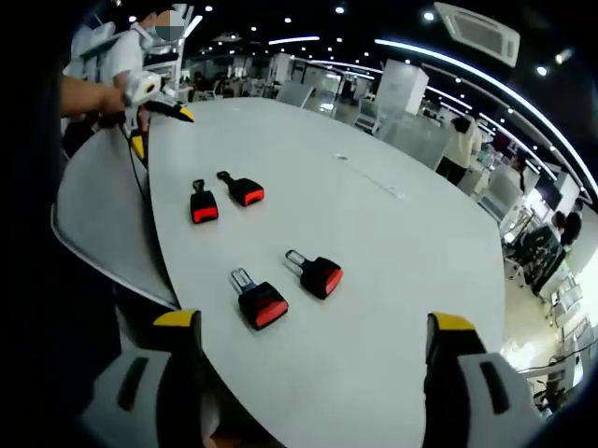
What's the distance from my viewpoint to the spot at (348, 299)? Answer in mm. about 271 mm
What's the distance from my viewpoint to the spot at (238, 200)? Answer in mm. about 372 mm
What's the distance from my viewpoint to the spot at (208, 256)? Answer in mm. about 275 mm
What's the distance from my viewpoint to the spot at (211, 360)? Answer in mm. about 169 mm
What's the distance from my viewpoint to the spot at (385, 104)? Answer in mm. about 3930 mm
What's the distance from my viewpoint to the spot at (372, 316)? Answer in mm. about 254 mm
